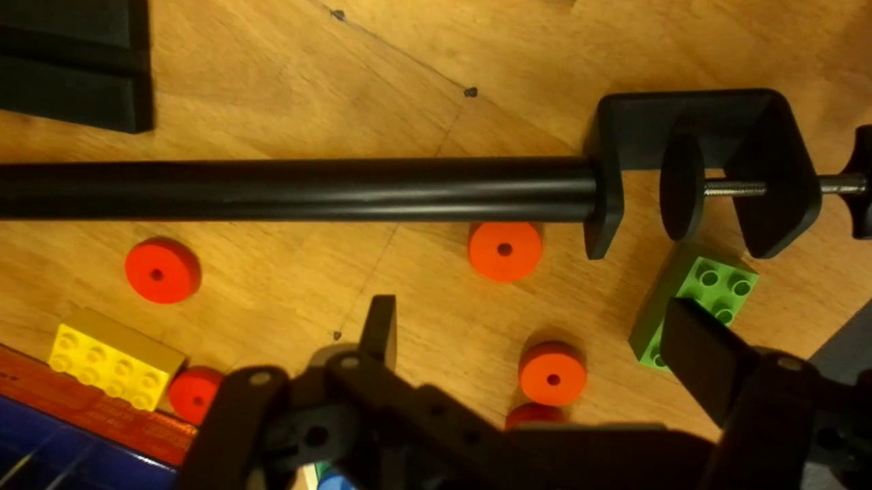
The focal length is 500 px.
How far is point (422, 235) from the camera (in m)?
0.26
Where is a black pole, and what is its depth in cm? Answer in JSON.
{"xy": [458, 189], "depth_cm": 20.9}
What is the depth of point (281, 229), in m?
0.26
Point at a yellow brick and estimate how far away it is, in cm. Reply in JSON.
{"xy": [119, 361], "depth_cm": 28.0}
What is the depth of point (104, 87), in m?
0.23
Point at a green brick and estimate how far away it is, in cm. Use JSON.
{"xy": [704, 276], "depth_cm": 23.2}
